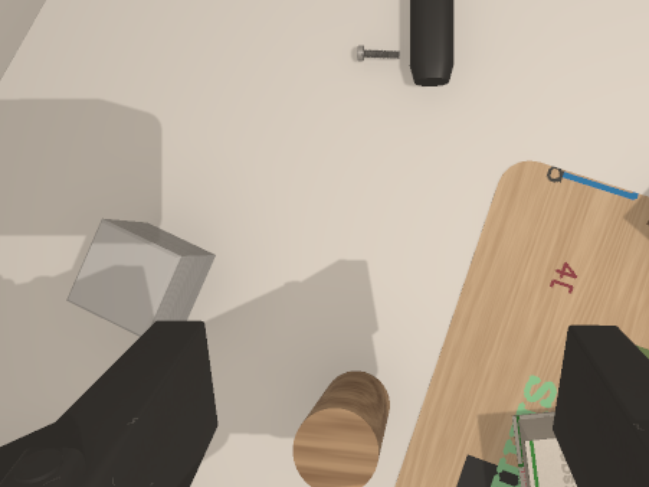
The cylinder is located 2.5 inches from the end effector's fingertips.
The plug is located 5.4 inches from the end effector's fingertips.
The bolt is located 5.4 inches from the end effector's fingertips.
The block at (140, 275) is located 4.4 inches from the end effector's fingertips.
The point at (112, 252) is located 4.8 inches from the end effector's fingertips.
